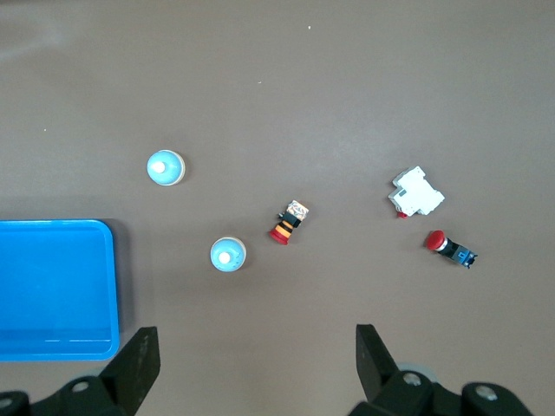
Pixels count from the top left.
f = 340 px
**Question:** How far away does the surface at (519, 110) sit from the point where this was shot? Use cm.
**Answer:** 57.9 cm

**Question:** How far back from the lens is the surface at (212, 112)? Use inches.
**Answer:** 23.6 in

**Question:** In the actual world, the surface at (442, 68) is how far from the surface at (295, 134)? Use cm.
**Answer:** 27.9 cm

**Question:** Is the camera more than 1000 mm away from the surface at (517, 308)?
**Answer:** No

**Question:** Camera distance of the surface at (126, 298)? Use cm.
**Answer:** 63.4 cm

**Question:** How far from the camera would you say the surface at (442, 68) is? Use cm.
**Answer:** 57.8 cm

